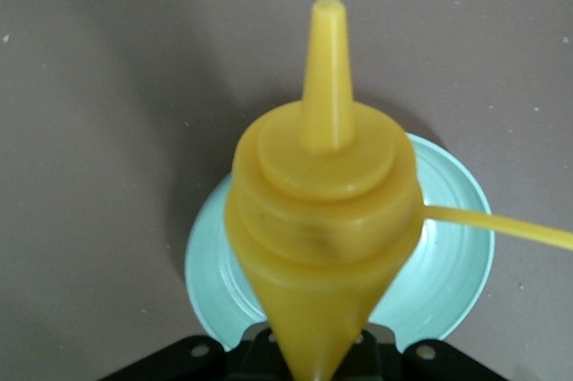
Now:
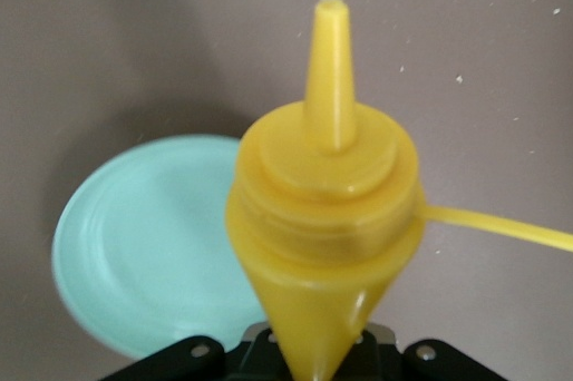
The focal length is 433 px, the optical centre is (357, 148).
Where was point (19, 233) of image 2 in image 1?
[140, 243]
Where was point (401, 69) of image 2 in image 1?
[563, 42]
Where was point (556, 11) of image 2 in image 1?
out of view
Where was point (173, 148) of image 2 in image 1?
hidden
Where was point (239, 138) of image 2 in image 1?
hidden
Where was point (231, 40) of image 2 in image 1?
[380, 14]
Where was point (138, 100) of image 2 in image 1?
[274, 89]
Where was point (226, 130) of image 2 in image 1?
hidden
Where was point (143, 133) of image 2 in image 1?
hidden
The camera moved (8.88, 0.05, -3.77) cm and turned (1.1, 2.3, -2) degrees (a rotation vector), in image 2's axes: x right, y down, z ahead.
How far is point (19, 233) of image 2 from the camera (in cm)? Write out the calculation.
In image 1: (140, 243)
Lens distortion: small
With the camera's turn undone = (140, 243) rotated by (-1.1, -2.3, 2) degrees = (113, 246)
Parallax in x = 113 - 19 = 94 px
Pixels from centre = 113 - 357 = -244 px
Depth = (focal length × move right - pixels from centre × move ahead) / parallax = (433 × 8.88 - (-244) × (-3.77)) / 94 = (3845.04 - 919.88) / 94 = 2925.16 / 94 = 31.1 cm
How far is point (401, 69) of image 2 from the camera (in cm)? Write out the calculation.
In image 1: (563, 42)
Lens distortion: small
With the camera's turn undone = (563, 42) rotated by (-1.1, -2.3, 2) degrees = (545, 59)
Parallax in x = 545 - 401 = 144 px
Pixels from centre = 545 - 357 = 188 px
Depth = (focal length × move right - pixels from centre × move ahead) / parallax = (433 × 8.88 - 188 × (-3.77)) / 144 = (3845.04 - (-708.76)) / 144 = 4553.8 / 144 = 31.6 cm
